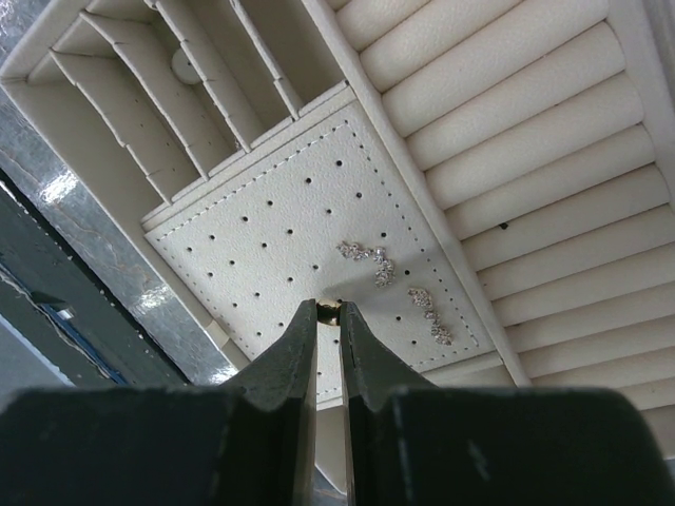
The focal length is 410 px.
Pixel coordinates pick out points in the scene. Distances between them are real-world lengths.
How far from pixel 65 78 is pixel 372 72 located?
112 mm

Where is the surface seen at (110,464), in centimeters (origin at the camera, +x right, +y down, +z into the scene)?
(-1.7, 1.6, 3.0)

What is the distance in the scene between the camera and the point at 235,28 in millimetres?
148

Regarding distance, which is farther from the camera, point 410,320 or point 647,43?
point 410,320

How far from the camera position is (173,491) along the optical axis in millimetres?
34

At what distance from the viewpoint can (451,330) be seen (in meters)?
0.151

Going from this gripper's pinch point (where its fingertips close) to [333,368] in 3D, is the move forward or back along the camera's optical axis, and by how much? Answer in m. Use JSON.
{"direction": "forward", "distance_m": 0.023}

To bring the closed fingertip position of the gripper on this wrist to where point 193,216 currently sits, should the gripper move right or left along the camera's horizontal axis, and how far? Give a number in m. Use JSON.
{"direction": "left", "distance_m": 0.049}

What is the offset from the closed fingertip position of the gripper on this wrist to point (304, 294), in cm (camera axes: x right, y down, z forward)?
(-1.0, -0.5, 0.8)

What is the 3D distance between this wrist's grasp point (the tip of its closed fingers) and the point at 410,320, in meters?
0.030

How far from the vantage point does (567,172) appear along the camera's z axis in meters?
0.121

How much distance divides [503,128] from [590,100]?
0.073ft

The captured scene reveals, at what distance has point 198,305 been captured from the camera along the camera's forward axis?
16.9 centimetres

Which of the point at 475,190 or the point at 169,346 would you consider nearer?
the point at 475,190

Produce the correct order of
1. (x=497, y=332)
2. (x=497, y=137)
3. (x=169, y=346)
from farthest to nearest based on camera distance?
(x=169, y=346)
(x=497, y=332)
(x=497, y=137)

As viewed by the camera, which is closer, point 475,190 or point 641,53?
point 641,53

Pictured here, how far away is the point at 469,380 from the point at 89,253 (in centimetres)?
26.3

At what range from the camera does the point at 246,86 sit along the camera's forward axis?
0.514ft

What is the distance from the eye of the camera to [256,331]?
0.171m

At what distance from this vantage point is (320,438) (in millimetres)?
201

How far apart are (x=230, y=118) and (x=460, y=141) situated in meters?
0.071

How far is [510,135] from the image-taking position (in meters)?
0.120

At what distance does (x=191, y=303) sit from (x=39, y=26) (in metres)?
0.103

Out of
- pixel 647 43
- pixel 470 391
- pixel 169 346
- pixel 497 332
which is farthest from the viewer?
pixel 169 346

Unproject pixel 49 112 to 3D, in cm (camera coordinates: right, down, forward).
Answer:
(-10.0, -4.9, 14.2)

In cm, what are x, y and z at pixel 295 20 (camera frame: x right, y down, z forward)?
(-1.4, -8.2, 14.4)

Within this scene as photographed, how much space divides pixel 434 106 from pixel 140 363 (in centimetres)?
31.2
